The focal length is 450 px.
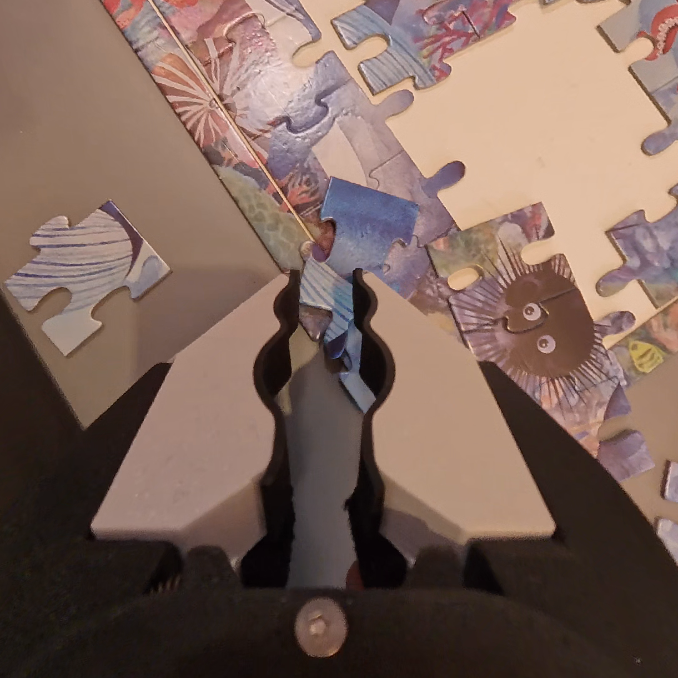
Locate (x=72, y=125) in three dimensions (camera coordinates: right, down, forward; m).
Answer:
(-0.098, -0.079, 0.158)

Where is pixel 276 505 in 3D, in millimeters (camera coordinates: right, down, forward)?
(-11, 27, 75)

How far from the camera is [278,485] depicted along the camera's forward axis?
0.238 feet

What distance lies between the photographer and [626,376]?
0.168 meters

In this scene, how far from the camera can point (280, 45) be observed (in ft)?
0.540

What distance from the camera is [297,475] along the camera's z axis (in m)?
0.157

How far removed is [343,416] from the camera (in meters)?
0.159

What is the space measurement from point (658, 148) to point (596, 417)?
107mm

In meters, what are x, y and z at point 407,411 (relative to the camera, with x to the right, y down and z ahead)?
(0.012, 0.013, 0.084)

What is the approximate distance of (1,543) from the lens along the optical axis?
61mm

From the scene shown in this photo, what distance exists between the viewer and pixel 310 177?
0.163 meters

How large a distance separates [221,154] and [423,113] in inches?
3.07

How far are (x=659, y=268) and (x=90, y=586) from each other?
0.197 metres

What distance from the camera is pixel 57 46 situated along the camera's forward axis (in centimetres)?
15.9

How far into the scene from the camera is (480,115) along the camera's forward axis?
6.66 inches

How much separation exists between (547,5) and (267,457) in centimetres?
20.6
